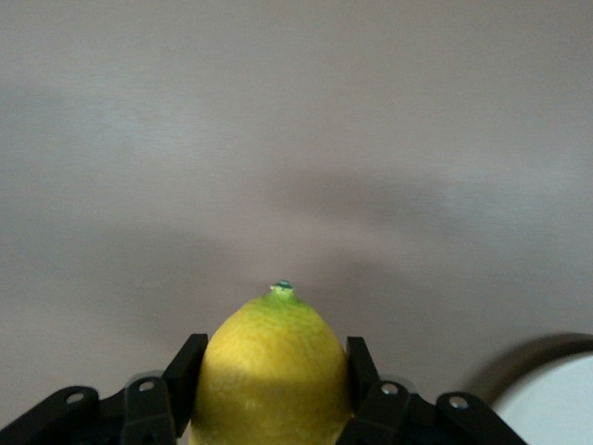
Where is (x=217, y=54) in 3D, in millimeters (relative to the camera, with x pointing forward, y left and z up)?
(234, 54, 113)

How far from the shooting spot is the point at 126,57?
23.2 cm

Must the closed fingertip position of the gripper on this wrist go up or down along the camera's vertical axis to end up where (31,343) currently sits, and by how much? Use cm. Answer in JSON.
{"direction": "down", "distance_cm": 2.4}

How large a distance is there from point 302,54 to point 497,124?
14.3 centimetres

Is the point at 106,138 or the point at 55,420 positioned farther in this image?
the point at 106,138

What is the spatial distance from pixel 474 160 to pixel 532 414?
0.20 meters

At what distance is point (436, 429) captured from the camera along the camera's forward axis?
102 mm

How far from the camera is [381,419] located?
92mm

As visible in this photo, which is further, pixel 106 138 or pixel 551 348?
pixel 551 348

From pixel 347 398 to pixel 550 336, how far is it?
23.2 cm

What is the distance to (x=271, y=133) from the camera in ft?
0.80

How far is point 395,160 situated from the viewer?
0.25 m

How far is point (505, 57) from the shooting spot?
24.1 centimetres

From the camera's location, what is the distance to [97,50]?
9.07 inches

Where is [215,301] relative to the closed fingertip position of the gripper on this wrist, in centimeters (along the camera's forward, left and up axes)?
(9.8, 5.1, 0.7)

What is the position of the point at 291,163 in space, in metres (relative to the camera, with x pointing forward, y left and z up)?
(0.247, 0.006, 0.043)

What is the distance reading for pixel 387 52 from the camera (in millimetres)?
238

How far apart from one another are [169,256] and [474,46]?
254 mm

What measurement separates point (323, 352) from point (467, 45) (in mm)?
226

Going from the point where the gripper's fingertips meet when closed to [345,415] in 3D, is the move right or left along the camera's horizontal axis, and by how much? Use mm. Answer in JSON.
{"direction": "right", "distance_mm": 26}

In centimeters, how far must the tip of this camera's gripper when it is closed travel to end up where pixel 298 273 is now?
10.1

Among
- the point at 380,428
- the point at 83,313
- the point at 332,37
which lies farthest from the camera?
the point at 83,313

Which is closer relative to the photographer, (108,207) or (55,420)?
(55,420)

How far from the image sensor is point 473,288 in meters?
0.27

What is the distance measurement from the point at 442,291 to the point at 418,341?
1.69 inches

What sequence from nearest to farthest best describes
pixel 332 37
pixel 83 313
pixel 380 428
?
pixel 380 428 < pixel 332 37 < pixel 83 313

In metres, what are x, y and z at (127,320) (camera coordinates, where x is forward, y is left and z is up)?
(0.262, 0.126, -0.069)
